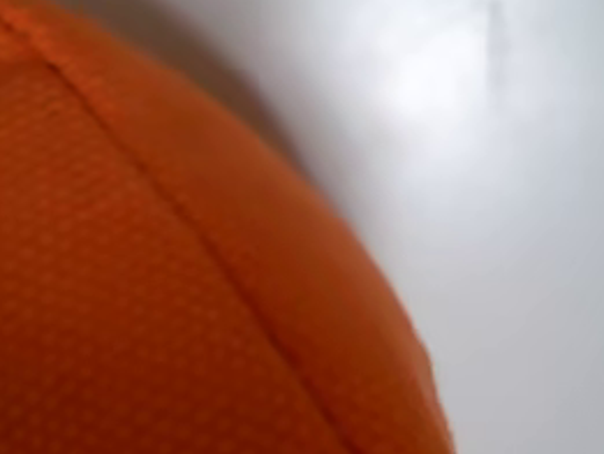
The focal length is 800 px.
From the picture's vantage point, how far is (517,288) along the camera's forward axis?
11.0cm

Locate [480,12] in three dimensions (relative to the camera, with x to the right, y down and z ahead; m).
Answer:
(0.020, -0.024, 0.090)

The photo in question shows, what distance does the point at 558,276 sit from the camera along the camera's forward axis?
0.360ft

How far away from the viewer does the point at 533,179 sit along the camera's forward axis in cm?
10.2

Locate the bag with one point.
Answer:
(77, 413)

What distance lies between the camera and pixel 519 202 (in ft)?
0.339

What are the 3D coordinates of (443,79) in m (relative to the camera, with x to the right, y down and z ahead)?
(0.016, -0.017, 0.094)

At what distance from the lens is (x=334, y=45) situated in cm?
9.1

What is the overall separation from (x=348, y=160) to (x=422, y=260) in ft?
0.059

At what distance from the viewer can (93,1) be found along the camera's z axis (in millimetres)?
87

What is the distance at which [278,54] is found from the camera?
0.299 feet

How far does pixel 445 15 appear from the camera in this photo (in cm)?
9.0
